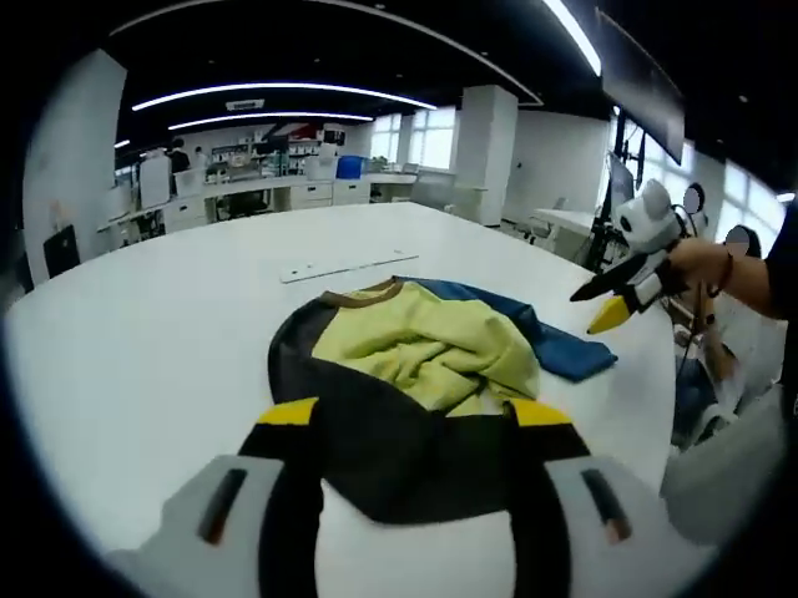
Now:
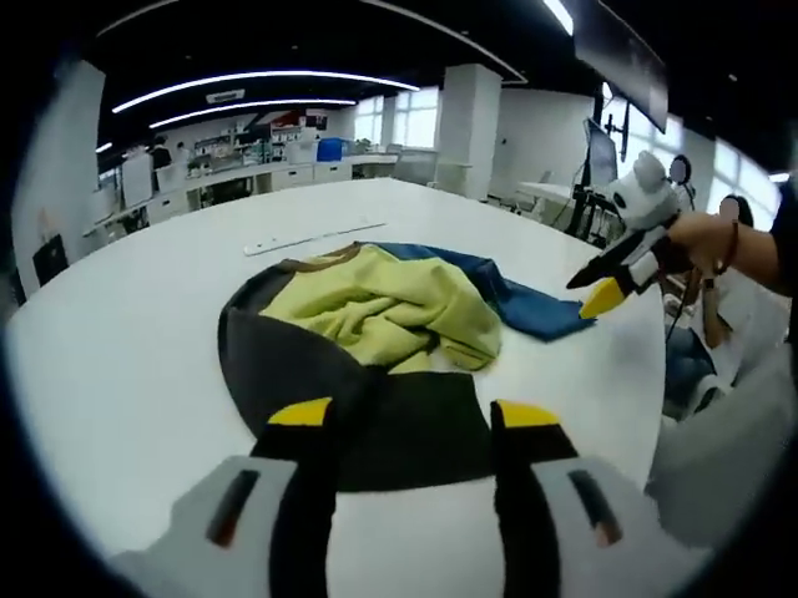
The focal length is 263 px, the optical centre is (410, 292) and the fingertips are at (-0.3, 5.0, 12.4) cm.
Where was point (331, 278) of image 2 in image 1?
[379, 317]
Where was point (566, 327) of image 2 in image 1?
[593, 367]
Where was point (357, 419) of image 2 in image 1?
[423, 461]
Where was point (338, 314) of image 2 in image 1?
[392, 357]
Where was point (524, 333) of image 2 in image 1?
[557, 375]
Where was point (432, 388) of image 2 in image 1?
[485, 429]
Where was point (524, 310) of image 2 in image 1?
[557, 353]
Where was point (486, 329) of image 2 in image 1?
[530, 374]
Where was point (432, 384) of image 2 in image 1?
[485, 425]
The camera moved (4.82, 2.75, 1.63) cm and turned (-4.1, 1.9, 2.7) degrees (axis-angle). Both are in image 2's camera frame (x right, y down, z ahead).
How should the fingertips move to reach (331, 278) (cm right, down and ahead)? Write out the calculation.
In image 1: (379, 317)
Lens distortion: too large to triangulate
Depth ≈ 31.8 cm
Right of the camera ≈ -10.0 cm
Down from the camera ≈ -1.7 cm
From the fingertips = (right, down, depth) − fingertips = (-10.0, -1.7, 31.8) − (-0.3, 5.0, 12.4) = (-9.7, -6.7, 19.4) cm
Would closing now pinch that exact spot? no
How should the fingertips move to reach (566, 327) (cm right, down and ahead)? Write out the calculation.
In image 1: (593, 367)
Lens distortion: too large to triangulate
Depth ≈ 27.0 cm
Right of the camera ≈ 18.4 cm
Down from the camera ≈ 4.1 cm
From the fingertips = (right, down, depth) − fingertips = (18.4, 4.1, 27.0) − (-0.3, 5.0, 12.4) = (18.7, -0.9, 14.6) cm
Would closing now pinch that exact spot? no
